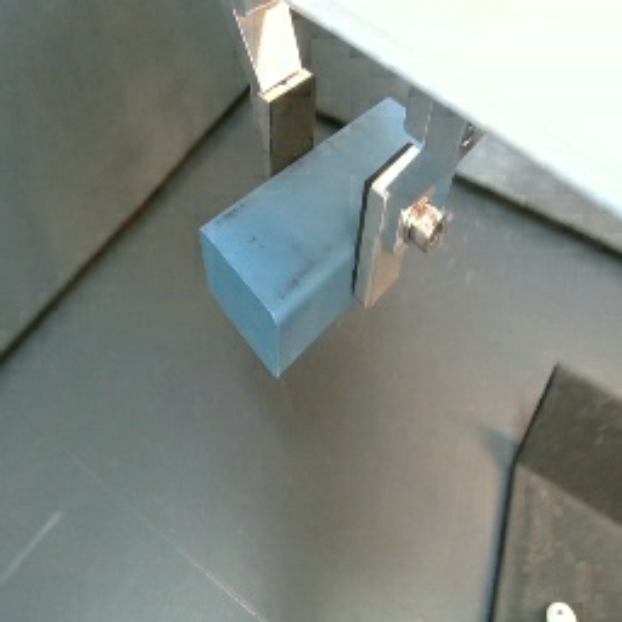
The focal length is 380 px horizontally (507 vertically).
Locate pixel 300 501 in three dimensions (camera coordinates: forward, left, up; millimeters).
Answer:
(178, 2, -66)

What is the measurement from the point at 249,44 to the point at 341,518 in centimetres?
15.1

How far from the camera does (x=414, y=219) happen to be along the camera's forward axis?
4.60 inches

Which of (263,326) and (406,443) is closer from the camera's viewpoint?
(263,326)

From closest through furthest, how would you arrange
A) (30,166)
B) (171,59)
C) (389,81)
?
(30,166) < (171,59) < (389,81)

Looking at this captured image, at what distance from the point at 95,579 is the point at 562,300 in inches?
11.10

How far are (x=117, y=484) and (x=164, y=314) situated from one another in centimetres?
7.4

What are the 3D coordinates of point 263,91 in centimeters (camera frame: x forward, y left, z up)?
(13.5, 1.4, 6.0)

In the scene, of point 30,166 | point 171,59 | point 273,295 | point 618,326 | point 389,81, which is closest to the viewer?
point 273,295

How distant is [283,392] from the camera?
203 mm

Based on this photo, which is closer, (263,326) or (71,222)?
(263,326)

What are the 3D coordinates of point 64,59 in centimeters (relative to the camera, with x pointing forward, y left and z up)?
(22.0, 14.0, 11.1)

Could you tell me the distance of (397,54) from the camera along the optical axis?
0.247ft

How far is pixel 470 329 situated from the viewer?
0.23m

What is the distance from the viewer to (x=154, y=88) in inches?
10.16

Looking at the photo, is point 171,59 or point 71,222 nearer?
point 71,222

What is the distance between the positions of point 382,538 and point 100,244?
0.666ft

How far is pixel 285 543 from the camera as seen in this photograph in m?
0.17

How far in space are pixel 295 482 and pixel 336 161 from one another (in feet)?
0.37

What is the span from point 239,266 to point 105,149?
0.533 feet

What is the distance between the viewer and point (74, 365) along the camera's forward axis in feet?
0.67

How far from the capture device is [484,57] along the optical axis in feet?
0.21

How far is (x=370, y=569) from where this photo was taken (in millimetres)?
166
